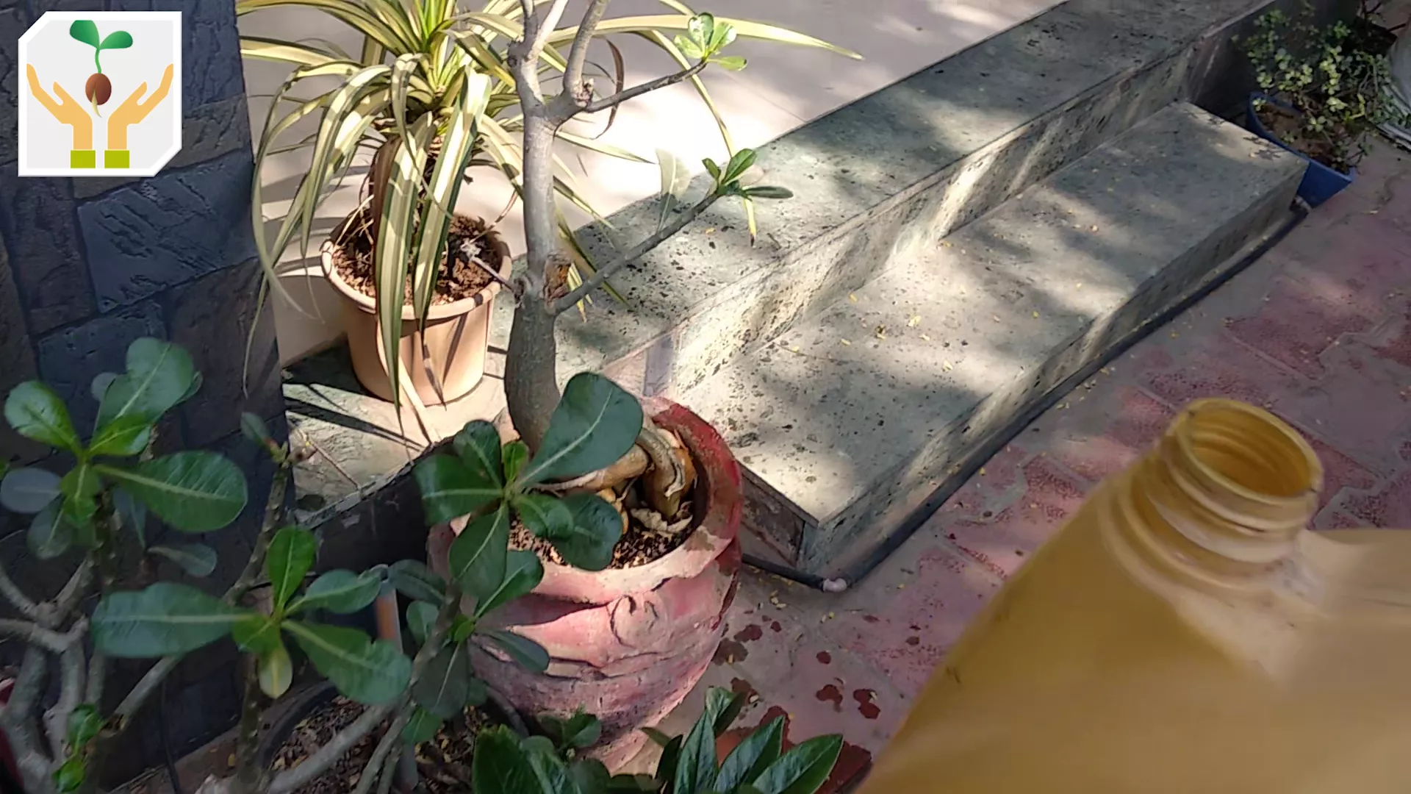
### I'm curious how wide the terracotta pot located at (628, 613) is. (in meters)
0.306 m

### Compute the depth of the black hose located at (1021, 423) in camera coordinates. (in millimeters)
2539 mm

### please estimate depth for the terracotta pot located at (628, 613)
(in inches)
76.1 in

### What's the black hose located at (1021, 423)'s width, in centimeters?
1.6 cm

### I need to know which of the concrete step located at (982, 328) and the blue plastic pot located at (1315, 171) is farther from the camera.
the blue plastic pot

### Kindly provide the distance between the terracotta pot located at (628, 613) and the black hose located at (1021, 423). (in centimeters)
81.7 cm

